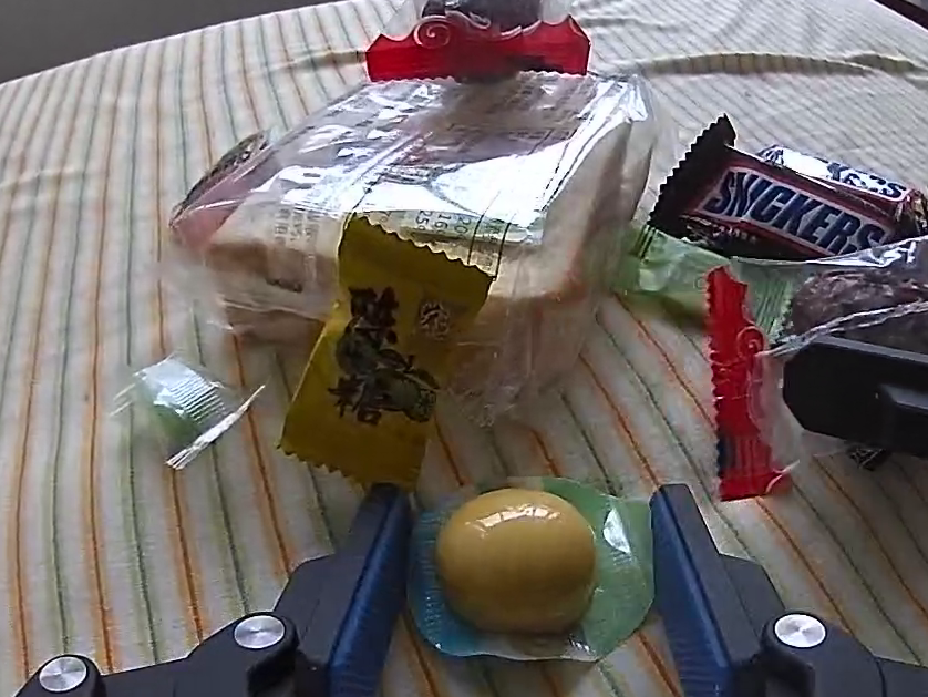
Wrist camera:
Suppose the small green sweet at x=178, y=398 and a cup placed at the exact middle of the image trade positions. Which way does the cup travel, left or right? left
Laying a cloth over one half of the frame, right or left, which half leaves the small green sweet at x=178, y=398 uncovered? right
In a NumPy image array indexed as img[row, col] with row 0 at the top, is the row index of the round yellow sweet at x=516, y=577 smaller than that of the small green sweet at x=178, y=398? no
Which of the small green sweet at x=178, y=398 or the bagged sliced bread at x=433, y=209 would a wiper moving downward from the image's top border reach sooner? the bagged sliced bread
